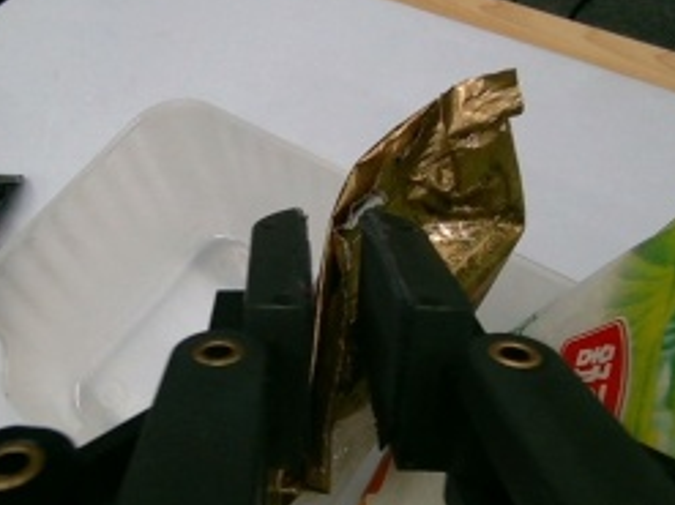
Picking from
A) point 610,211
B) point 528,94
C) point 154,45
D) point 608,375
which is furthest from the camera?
point 154,45

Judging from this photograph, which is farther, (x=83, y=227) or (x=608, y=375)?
(x=83, y=227)

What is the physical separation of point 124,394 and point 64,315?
50 mm

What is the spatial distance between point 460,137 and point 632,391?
6.2cm

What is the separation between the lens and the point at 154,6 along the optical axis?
1.451 feet

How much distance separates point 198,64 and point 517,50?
0.21 metres

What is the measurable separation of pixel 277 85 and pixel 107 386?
214 millimetres

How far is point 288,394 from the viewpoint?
0.08m

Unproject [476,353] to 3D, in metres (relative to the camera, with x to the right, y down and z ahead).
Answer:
(0.017, 0.012, 0.074)

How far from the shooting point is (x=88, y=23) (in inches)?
17.33

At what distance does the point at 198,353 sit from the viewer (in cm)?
7.1

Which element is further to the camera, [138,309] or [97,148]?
[97,148]

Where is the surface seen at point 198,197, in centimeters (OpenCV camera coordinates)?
(-7.0, -2.8, 29.3)

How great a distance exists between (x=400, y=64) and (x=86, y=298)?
0.24 m

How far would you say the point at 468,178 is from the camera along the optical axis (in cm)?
11.0

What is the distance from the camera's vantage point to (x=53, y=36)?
436 mm

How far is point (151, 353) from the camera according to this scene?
289 millimetres

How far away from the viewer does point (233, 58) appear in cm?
40.2

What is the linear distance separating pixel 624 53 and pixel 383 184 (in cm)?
35.7

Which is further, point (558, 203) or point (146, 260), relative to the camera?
point (558, 203)

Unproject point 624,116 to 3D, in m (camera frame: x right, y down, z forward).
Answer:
(0.159, -0.077, 0.346)

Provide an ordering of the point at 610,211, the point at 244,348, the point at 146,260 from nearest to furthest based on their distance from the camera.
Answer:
the point at 244,348
the point at 146,260
the point at 610,211

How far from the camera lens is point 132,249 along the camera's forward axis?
0.28 metres
